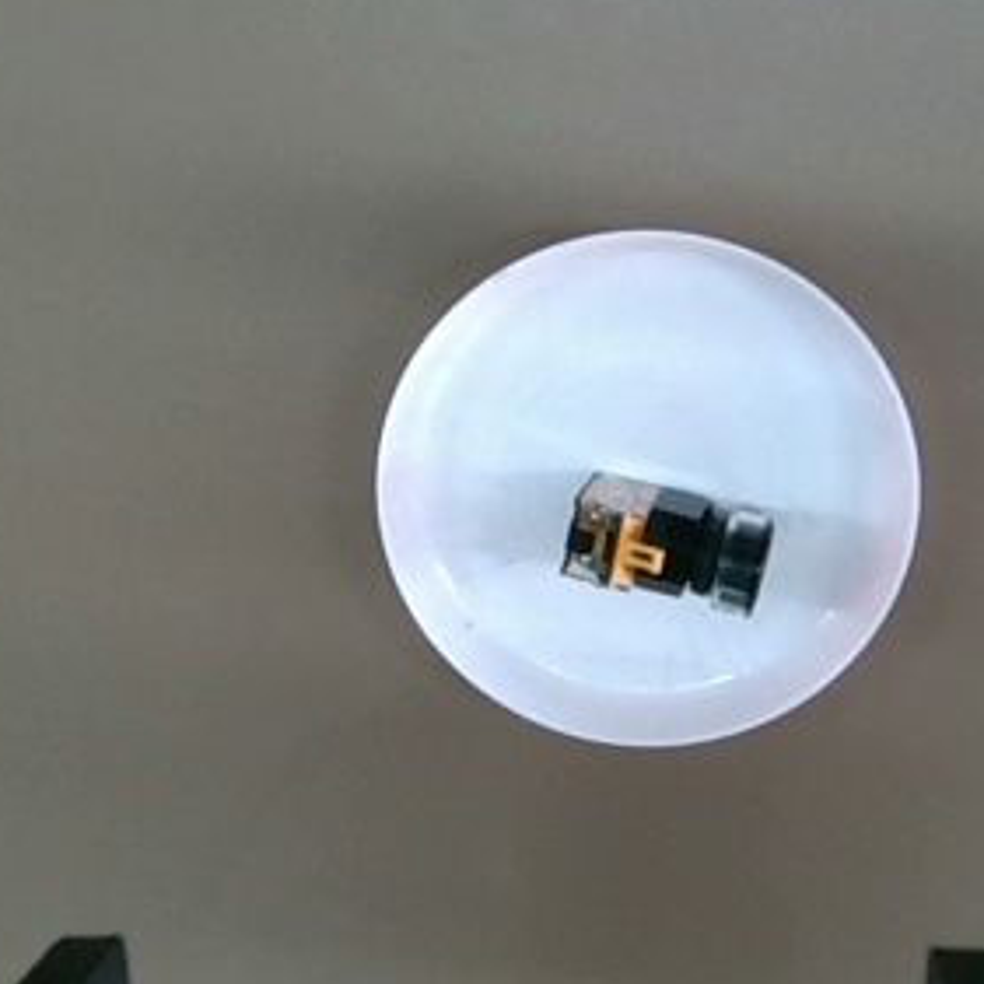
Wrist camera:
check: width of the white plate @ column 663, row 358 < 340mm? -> Yes.
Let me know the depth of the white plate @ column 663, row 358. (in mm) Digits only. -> 460
